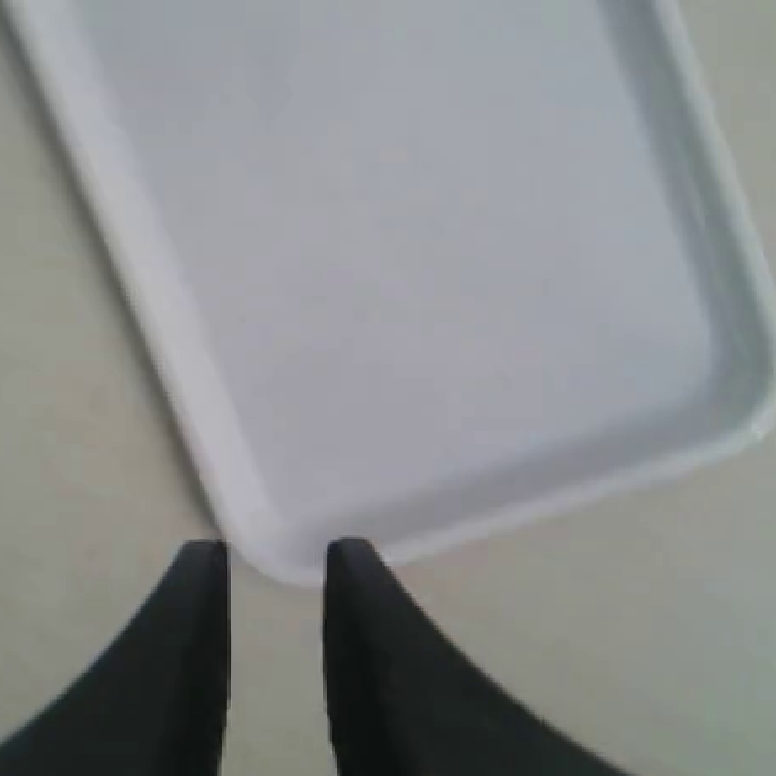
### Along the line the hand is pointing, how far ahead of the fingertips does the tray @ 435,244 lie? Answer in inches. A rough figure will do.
approx. 7 in

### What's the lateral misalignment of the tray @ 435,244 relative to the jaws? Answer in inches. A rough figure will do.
2 in right

